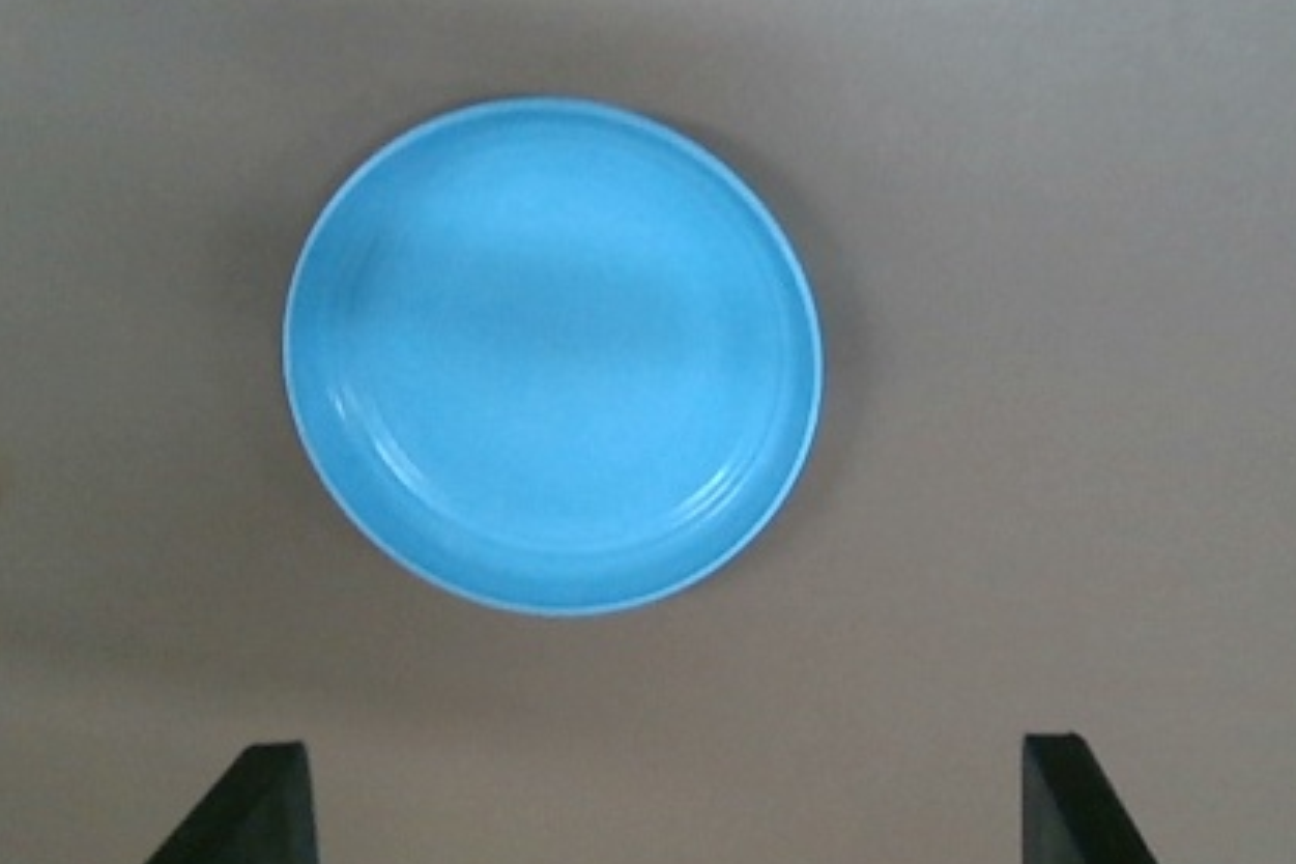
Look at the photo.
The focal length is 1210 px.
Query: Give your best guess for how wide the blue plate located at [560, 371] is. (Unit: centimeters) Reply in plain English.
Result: The blue plate located at [560, 371] has a width of 19.6 centimeters.
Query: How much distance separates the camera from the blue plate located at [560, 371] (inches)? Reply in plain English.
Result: Relative to the camera, the blue plate located at [560, 371] sits at a depth of 18.1 inches.
